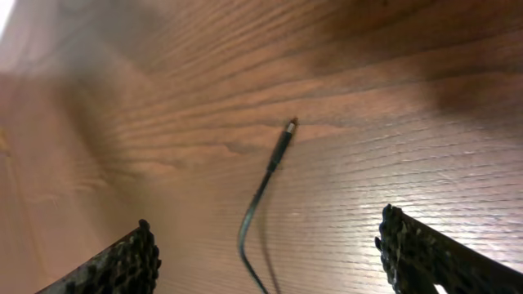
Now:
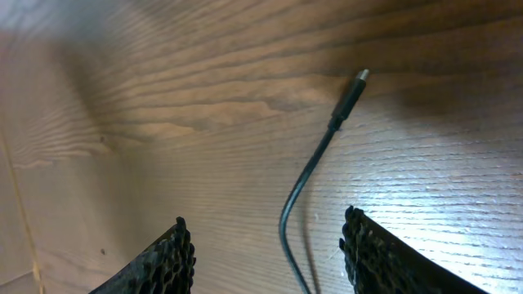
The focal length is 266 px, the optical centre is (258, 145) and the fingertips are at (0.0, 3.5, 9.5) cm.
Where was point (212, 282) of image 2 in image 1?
out of view
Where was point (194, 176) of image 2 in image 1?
[177, 207]
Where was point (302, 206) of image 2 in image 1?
[261, 229]
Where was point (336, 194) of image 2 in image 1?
[286, 220]
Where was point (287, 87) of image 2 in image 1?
[240, 134]
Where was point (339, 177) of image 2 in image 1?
[287, 206]
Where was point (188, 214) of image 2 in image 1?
[174, 238]
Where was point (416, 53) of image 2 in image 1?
[325, 110]
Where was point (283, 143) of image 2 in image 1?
[242, 179]
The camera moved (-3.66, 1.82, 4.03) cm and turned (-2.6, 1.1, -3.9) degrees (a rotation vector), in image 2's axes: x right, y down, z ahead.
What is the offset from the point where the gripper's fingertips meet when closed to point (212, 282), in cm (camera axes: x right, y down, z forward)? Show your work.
Same point in image 1: out of view, so can't triangulate
Depth ≈ 25.7 cm
Right of the camera ≈ -4.6 cm
Down from the camera ≈ 13.3 cm
From the fingertips = (right, down, depth) − fingertips = (-4.6, 13.3, 25.7) − (0.0, 3.5, 9.5) = (-4.6, 9.8, 16.2) cm
Would closing now pinch that exact spot? no
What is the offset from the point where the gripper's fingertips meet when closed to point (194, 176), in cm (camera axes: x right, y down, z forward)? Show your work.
Same point in image 1: (177, 207)
Lens distortion: small
Corrected for the turn = (177, 207) rotated by (2.6, -1.1, 3.9) degrees = (169, 189)
Shift in x = 169 − 194 = -25 px
Pixels from centre = 169 − 258 = -89 px
Depth = (focal length × move right − pixels from centre × move ahead) ÷ shift = (266 × (-3.66) − (-89) × 4.03) ÷ (-25) = (-973.56 − (-358.67)) ÷ (-25) = -614.89 ÷ (-25) = 24.6 cm
Right of the camera = (x − centre x) × depth ÷ focal length = (194 − 258) × 24.6 ÷ 266 = -5.9 cm
Down from the camera = (y − centre y) × depth ÷ focal length = (176 − 145) × 24.6 ÷ 266 = 2.9 cm
From the fingertips = (right, down, depth) − fingertips = (-5.9, 2.9, 24.6) − (0.0, 3.5, 9.5) = (-5.9, -0.6, 15.1) cm
Would closing now pinch that exact spot? no
